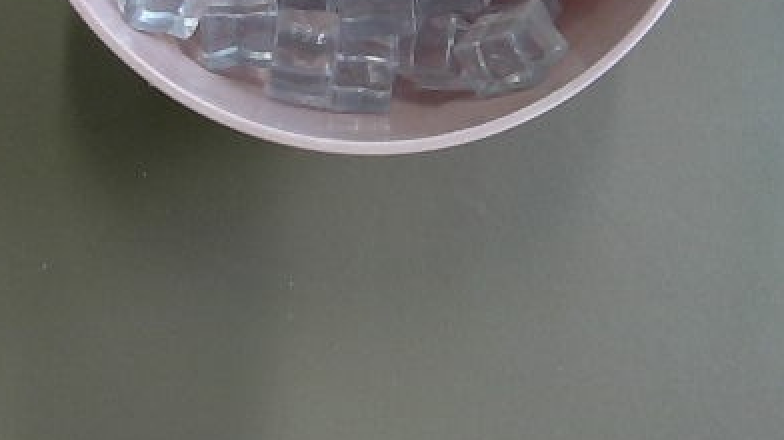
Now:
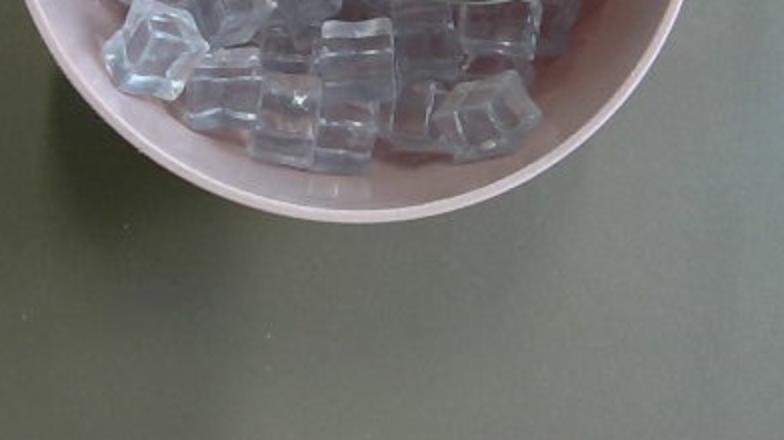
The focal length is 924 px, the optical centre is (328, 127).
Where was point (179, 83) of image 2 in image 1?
[192, 20]
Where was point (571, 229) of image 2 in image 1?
[601, 170]
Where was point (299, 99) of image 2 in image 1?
[315, 35]
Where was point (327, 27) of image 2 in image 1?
out of view
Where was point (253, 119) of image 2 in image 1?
[269, 58]
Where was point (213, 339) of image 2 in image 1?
[235, 285]
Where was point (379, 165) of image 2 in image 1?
[399, 103]
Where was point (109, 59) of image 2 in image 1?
out of view
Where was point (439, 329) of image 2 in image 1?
[465, 273]
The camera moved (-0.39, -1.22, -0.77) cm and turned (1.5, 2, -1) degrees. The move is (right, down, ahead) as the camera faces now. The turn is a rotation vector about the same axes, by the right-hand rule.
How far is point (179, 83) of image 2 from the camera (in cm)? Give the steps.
Same point in image 1: (192, 20)
Lens distortion: small
With the camera's turn undone = (192, 20) rotated by (-1.5, -2, 1) degrees = (161, 41)
Disparity in y = 41 - 83 = -42 px
Pixels from centre = 41 - 127 = -86 px
Depth = (focal length · move down - pixels from centre · move ahead) / disparity = (924 · (-1.22) - (-86) · (-0.77)) / (-42) = (-1127.28 - 66.22) / (-42) = -1193.5 / (-42) = 28.4 cm
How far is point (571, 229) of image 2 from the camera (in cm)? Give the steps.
Same point in image 1: (601, 170)
Lens distortion: small
With the camera's turn undone = (601, 170) rotated by (-1.5, -2, 1) degrees = (566, 198)
Disparity in y = 198 - 229 = -31 px
Pixels from centre = 198 - 127 = 71 px
Depth = (focal length · move down - pixels from centre · move ahead) / disparity = (924 · (-1.22) - 71 · (-0.77)) / (-31) = (-1127.28 - (-54.67)) / (-31) = -1072.61 / (-31) = 34.6 cm
